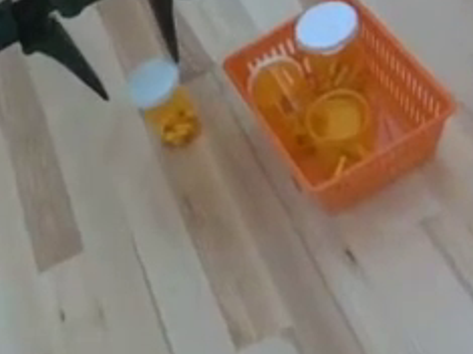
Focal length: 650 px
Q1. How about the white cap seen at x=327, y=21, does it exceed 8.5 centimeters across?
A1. No.

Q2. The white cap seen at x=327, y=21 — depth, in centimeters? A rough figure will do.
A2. 47 centimeters, roughly.

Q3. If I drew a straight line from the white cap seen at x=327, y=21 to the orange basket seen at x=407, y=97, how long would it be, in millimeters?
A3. Best guess: 81 millimeters.

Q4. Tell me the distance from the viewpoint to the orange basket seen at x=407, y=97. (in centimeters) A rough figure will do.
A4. The orange basket seen at x=407, y=97 sits about 48 centimeters away.

